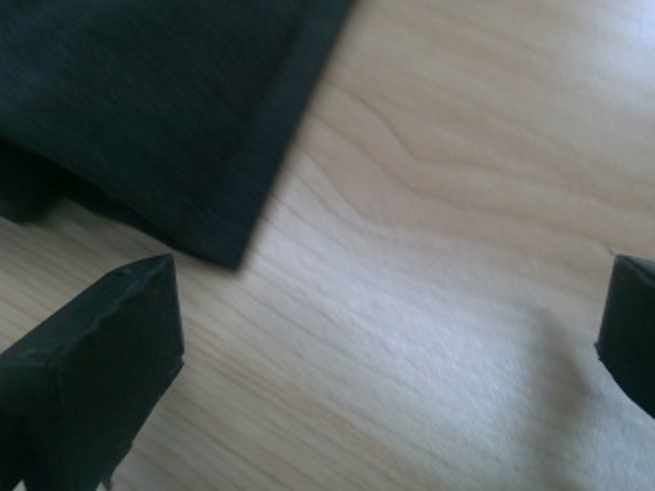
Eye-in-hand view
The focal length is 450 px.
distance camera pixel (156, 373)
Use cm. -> 7.9
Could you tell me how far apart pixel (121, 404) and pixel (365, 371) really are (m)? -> 0.056
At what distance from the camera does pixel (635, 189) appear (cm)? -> 12.3
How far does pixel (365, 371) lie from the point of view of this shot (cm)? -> 10.8
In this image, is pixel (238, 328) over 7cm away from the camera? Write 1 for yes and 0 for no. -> 1
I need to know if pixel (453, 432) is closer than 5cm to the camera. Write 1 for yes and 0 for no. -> 0
